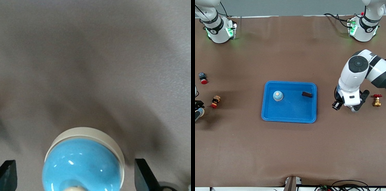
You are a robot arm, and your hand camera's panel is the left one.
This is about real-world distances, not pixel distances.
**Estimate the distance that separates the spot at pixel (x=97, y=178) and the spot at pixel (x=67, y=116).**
about 0.051 metres

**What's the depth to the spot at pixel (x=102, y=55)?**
about 0.140 metres

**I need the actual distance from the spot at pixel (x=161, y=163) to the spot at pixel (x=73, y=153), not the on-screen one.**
about 0.070 metres

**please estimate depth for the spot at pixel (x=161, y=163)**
about 0.155 metres

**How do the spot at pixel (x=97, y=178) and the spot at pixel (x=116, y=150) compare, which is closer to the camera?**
the spot at pixel (x=97, y=178)

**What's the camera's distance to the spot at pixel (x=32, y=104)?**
about 0.157 metres

